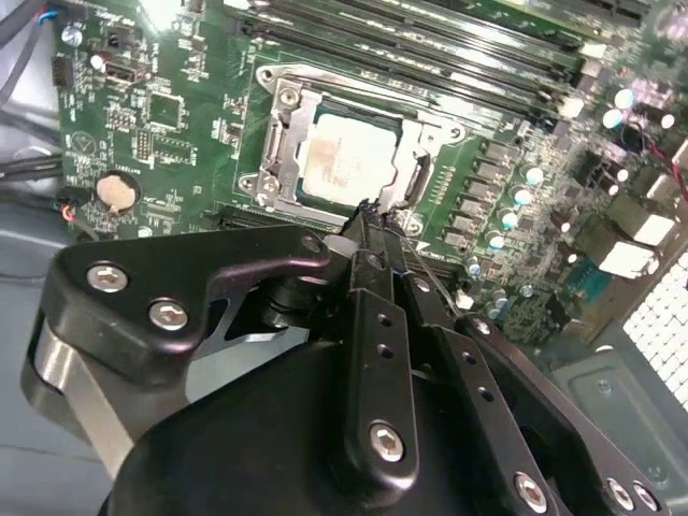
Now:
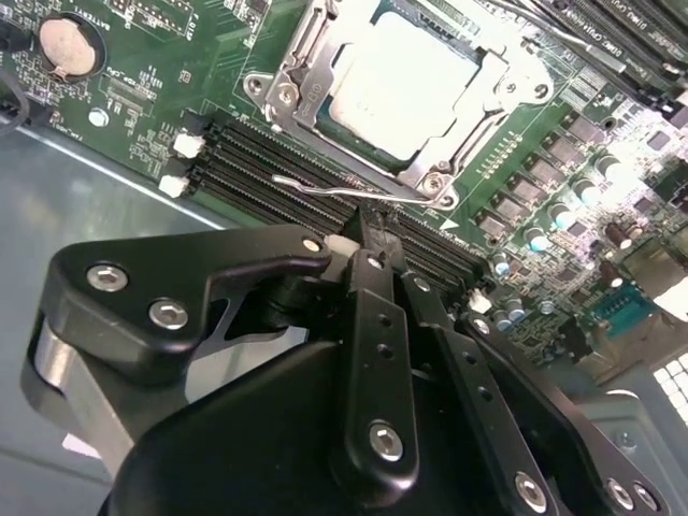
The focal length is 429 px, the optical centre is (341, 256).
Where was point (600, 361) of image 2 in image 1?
[581, 326]
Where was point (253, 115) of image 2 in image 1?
[251, 203]
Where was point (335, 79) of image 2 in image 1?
[300, 166]
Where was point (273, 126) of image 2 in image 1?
[267, 207]
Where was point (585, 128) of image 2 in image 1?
[496, 151]
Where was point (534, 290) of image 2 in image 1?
[512, 279]
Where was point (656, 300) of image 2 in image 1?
[600, 266]
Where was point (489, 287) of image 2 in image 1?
[466, 287]
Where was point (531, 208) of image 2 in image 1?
[482, 216]
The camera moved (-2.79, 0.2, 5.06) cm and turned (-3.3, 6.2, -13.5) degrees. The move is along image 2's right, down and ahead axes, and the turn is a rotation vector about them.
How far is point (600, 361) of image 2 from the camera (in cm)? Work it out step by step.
Same point in image 1: (581, 326)
Lens distortion: small
Corrected for the turn = (581, 326) rotated by (3.3, -6.2, 13.5) degrees = (503, 344)
Parallax in x = 503 - 600 = -97 px
Pixels from centre = 503 - 341 = 162 px
Depth = (focal length · move right - pixels from centre · move ahead) / parallax = (429 · (-2.79) - 162 · 5.06) / (-97) = (-1196.91 - 819.72) / (-97) = -2016.63 / (-97) = 20.8 cm
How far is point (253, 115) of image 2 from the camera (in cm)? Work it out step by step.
Same point in image 1: (251, 203)
Lens distortion: small
Corrected for the turn = (251, 203) rotated by (3.3, -6.2, 13.5) degrees = (219, 150)
Parallax in y = 150 - 115 = 35 px
Pixels from centre = 150 - 256 = -106 px
Depth = (focal length · move down - pixels from centre · move ahead) / parallax = (429 · 0.2 - (-106) · 5.06) / 35 = (85.8 - (-536.36)) / 35 = 622.16 / 35 = 17.8 cm
